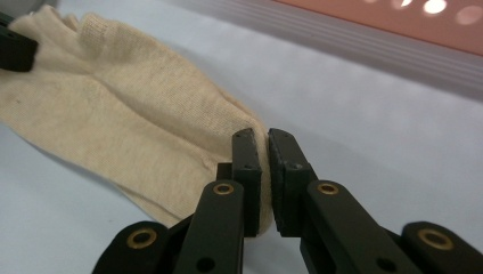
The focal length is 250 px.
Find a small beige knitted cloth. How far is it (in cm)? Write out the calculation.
Location: (114, 105)
Edges: (107, 177), (180, 57)
Size in the image = √((180 - 107)² + (177 - 57)²) = 140 px
True size ≈ 6.6 cm
Depth = focal length × true size / size in the image = 250 × 6.6 / 140 = 11.8 cm
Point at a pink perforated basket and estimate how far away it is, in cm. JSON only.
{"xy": [443, 22], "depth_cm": 12.5}
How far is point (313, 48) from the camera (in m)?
0.151
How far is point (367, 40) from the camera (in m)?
0.147
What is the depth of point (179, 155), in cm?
10.9
